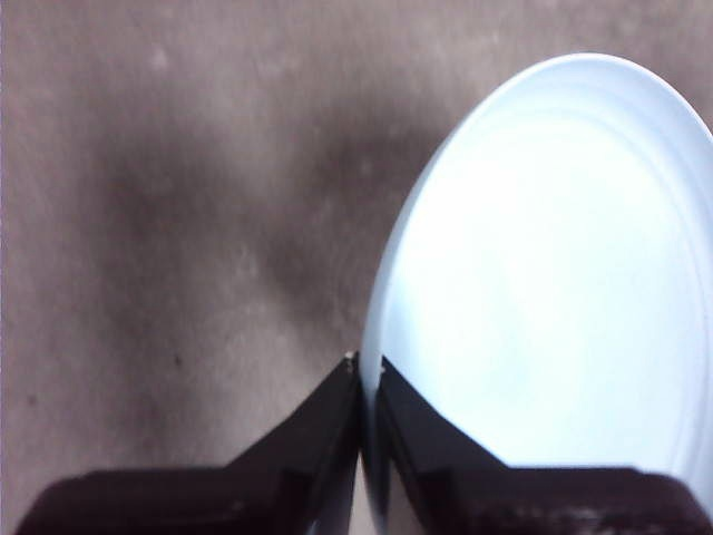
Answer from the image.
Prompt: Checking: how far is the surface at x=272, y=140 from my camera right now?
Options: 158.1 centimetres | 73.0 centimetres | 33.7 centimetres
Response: 33.7 centimetres

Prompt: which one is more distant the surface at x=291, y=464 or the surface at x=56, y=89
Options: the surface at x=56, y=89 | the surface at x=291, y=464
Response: the surface at x=56, y=89

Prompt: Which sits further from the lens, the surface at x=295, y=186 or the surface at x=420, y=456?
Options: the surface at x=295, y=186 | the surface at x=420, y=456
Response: the surface at x=295, y=186

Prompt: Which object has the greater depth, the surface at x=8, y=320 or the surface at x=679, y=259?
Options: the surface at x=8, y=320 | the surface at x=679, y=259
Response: the surface at x=8, y=320

